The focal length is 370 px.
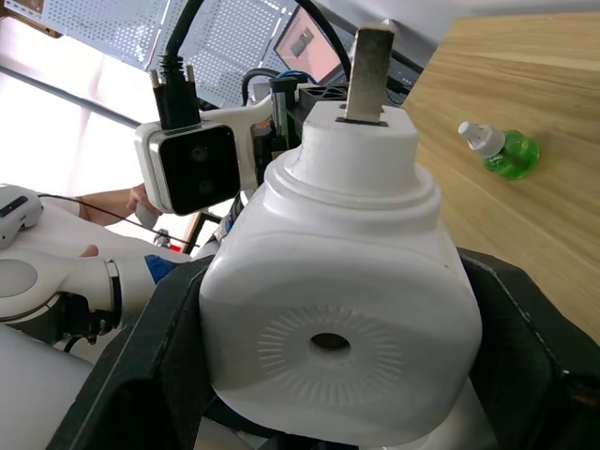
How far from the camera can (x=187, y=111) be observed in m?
0.177

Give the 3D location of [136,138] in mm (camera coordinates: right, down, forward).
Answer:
(-80, -44, 178)

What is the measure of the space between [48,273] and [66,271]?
0.040 feet

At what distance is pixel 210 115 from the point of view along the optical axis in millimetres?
189

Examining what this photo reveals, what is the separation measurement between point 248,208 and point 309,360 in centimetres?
3.5

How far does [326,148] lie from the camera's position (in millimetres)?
68

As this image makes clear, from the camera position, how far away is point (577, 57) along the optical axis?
1.286ft

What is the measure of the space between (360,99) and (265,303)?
4.3 centimetres

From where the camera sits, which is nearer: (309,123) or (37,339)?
(309,123)

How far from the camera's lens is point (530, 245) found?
36.3cm

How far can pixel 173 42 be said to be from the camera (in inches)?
6.81

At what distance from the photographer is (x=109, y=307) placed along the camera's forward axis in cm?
30.6

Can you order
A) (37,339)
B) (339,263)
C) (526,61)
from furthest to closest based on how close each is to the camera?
(526,61), (37,339), (339,263)

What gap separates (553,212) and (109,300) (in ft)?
1.356

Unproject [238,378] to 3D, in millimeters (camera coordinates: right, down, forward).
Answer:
(-14, 33, 81)

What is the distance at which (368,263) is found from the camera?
6.3 cm

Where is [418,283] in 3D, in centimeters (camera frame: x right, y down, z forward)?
(2.0, 1.0, 6.4)

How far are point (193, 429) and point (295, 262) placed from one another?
0.129 ft

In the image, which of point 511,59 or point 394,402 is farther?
point 511,59

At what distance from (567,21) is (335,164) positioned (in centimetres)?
52.4

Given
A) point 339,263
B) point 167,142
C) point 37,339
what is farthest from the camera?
point 37,339

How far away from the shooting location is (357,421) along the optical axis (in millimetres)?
83

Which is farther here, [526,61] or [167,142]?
[526,61]
